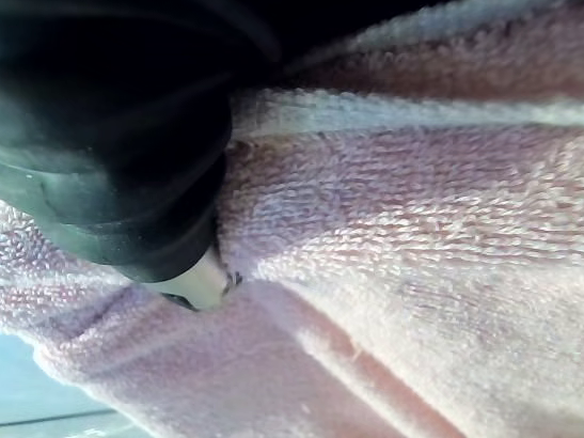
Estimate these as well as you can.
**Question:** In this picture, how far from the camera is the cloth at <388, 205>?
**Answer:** 6.6 centimetres

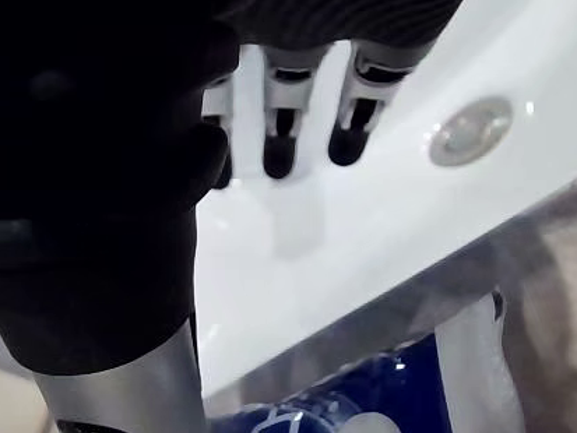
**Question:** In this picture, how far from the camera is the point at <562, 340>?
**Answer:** 13.8 centimetres

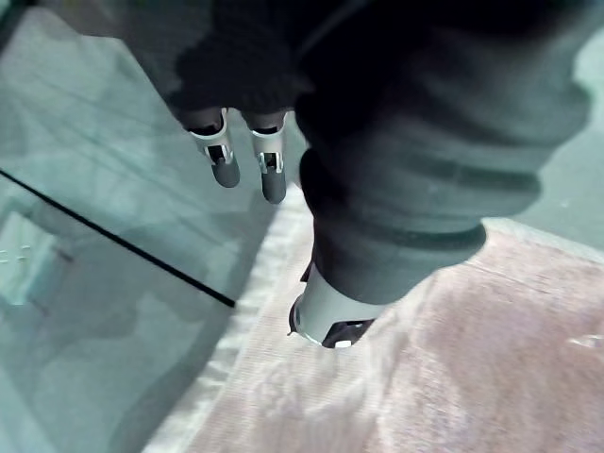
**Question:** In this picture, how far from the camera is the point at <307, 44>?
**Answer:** 5.8 centimetres

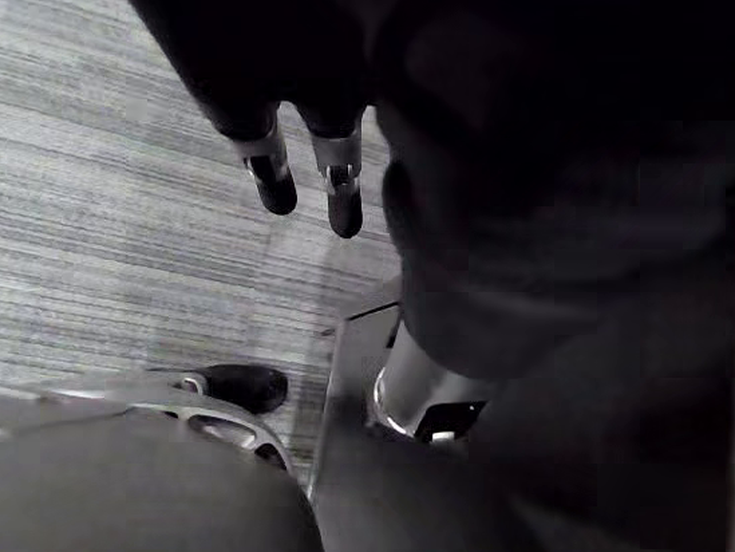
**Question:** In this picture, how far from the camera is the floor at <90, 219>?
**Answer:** 55.3 centimetres

